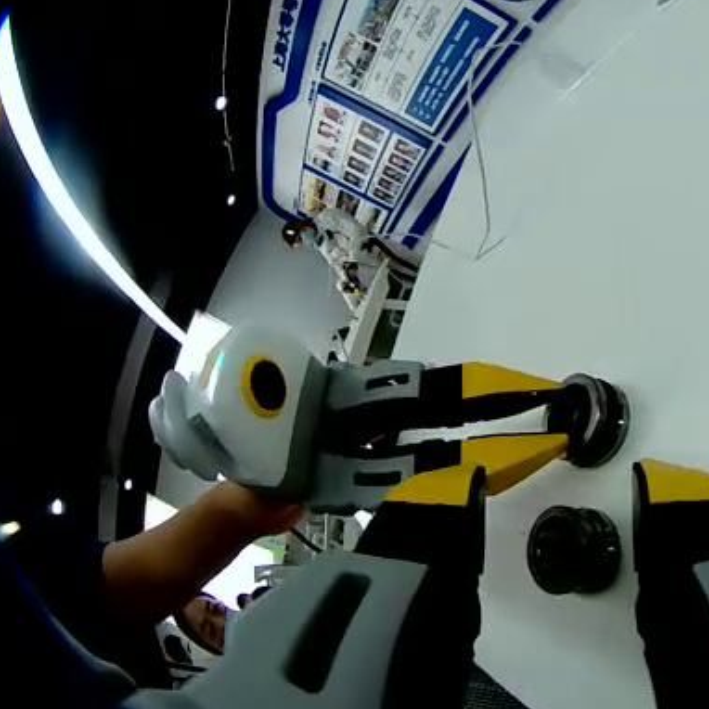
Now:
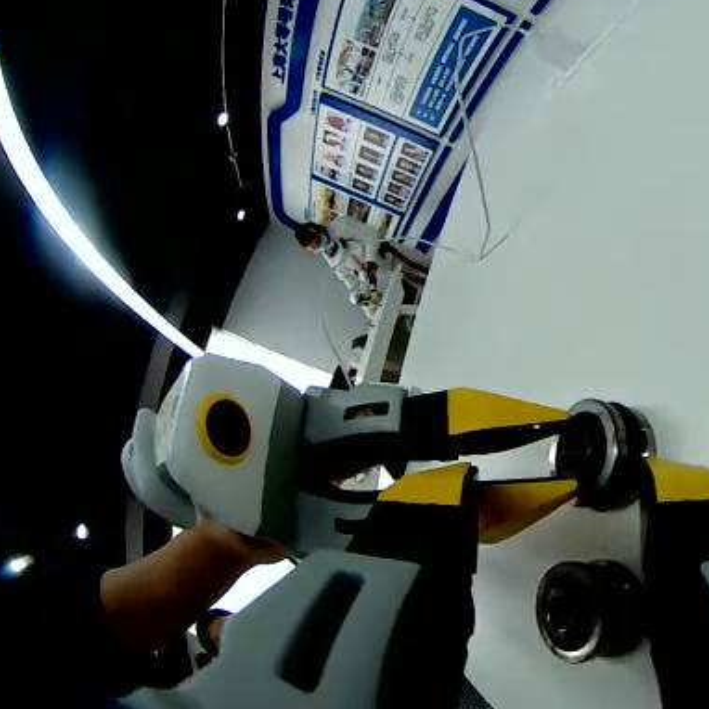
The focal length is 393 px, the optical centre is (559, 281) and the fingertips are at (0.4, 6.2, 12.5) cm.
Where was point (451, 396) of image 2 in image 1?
[465, 368]
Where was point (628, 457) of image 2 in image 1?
[607, 421]
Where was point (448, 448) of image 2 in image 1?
[460, 413]
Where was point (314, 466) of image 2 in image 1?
[335, 430]
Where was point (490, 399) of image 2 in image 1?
[497, 371]
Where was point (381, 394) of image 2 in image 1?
[399, 368]
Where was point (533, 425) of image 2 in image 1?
[531, 392]
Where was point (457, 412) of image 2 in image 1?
[469, 382]
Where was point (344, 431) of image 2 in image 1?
[366, 398]
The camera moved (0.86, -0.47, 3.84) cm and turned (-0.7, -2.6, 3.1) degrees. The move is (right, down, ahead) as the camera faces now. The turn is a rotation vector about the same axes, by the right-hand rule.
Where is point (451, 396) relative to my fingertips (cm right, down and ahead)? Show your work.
Same point in image 1: (465, 368)
Lens distortion: small
Without the rotation = (465, 368) rotated by (0.7, 2.6, -3.1) degrees = (489, 367)
Parallax in x = 489 - 451 = 38 px
Pixels from centre = 489 - 559 = -70 px
Depth = (focal length · move right - pixels from centre · move ahead) / parallax = (393 · 0.86 - (-70) · 3.84) / 38 = (337.98 - (-268.8)) / 38 = 606.78 / 38 = 16.0 cm
Right of the camera ≈ -4.6 cm
Down from the camera ≈ 5.0 cm
From the fingertips = (right, down, depth) - fingertips = (-4.6, 5.0, 16.0) - (0.4, 6.2, 12.5) = (-5.0, -1.2, 3.5) cm
Would closing now pinch that exact spot? no
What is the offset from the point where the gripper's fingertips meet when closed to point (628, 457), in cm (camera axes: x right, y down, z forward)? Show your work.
Same point in image 1: (607, 421)
Lens distortion: too large to triangulate
Depth by eye ≈ 12.4 cm
Right of the camera ≈ 2.4 cm
Down from the camera ≈ 6.1 cm
From the fingertips = (right, down, depth) - fingertips = (2.4, 6.1, 12.4) - (0.4, 6.2, 12.5) = (2.0, -0.1, -0.1) cm
Would closing now pinch that exact spot? yes
